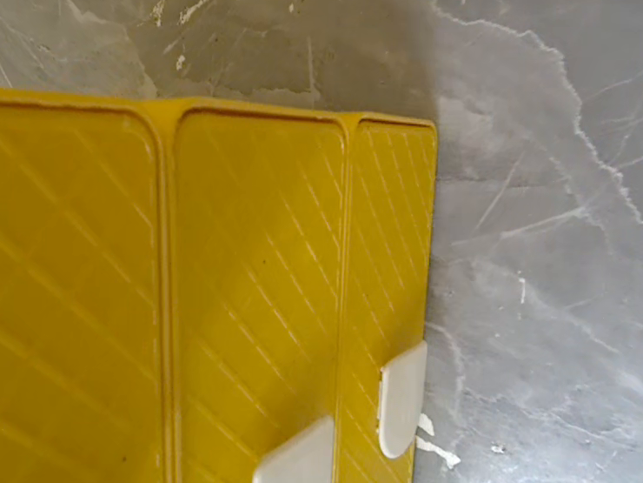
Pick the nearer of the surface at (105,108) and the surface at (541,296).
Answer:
the surface at (105,108)
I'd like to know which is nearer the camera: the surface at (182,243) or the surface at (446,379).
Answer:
the surface at (182,243)
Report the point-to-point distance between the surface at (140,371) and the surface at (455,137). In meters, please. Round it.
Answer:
0.16 m
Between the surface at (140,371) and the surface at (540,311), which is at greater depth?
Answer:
the surface at (540,311)
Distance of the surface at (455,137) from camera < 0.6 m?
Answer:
yes
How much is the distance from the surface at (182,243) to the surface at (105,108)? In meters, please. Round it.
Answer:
0.03 m
